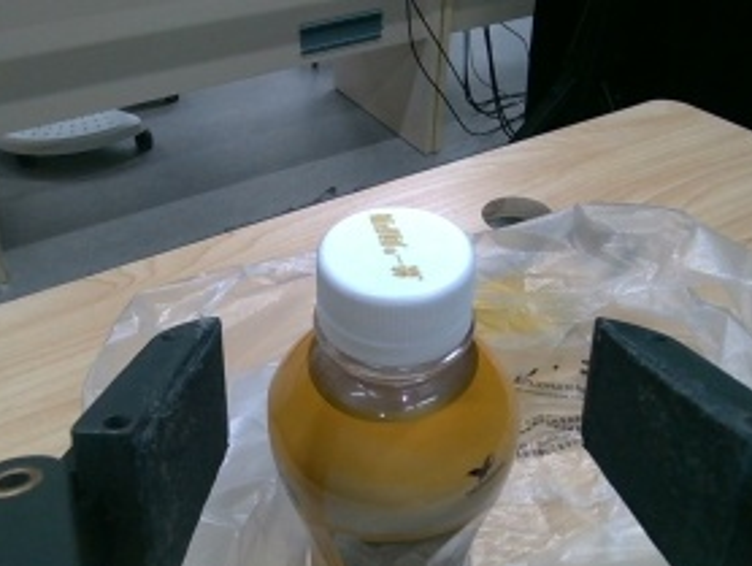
**Question:** Looking at the picture, what's the actual width of the white cap at pixel x=396, y=255? A rough figure will do. Use a full sentence.
**Answer:** The width across the white cap at pixel x=396, y=255 works out to 3 centimetres.

**Question:** Estimate the distance between the camera and the white cap at pixel x=396, y=255. A rough figure will do. Use a full sentence.
**Answer:** Relative to the camera, the white cap at pixel x=396, y=255 sits at a depth of 11 centimetres.

